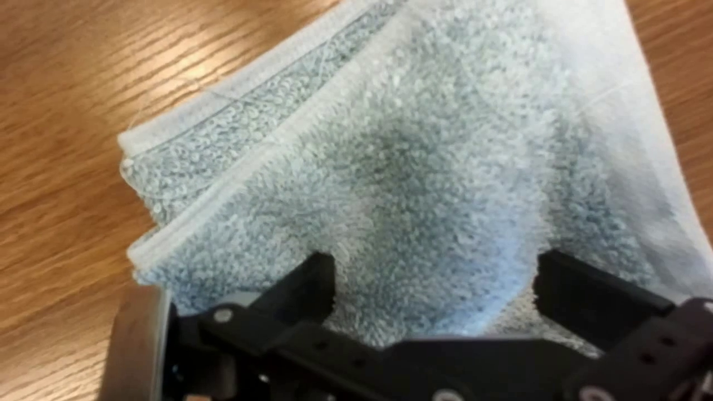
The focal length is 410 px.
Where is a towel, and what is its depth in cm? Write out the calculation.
Pixel: (390, 166)
Edge pixels: (123, 177), (682, 177)
Size in pixels = 682 - 123 = 559 px
Real size ≈ 19.5 cm
Distance = focal length × real size / size in pixels = 410 × 19.5 / 559 = 14.3 cm
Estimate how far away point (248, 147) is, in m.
0.146
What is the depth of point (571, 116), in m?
0.140
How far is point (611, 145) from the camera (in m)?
0.141
